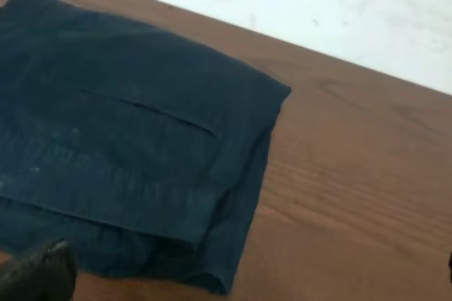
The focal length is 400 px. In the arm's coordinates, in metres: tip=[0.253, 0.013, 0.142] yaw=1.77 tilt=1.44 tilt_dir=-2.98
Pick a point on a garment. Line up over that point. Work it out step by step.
Garment: pixel (71, 126)
Going straight down, the gripper lands: below the picture
Error right in the picture ≈ -0.102 m
Error up in the picture ≈ 0.159 m
Picture right, in the arm's axes = (cos(yaw), sin(yaw)) = (cos(1.77), sin(1.77)) = (-0.198, 0.980)
Picture up, in the arm's axes = (-sin(yaw), cos(yaw)) = (-0.980, -0.198)
Move = error right × picture right + error up × picture up = -0.102 × (-0.198, 0.980) + 0.159 × (-0.980, -0.198) = (-0.136, -0.131) m
Target = tip + move = (0.253, 0.013) + (-0.136, -0.131) = (0.117, -0.118) m
Distance to move = √((-0.136)² + (-0.131)²) = 0.189 m
Already lined up (within 0.02 m)? 0.189 ≥ 0.02, so no
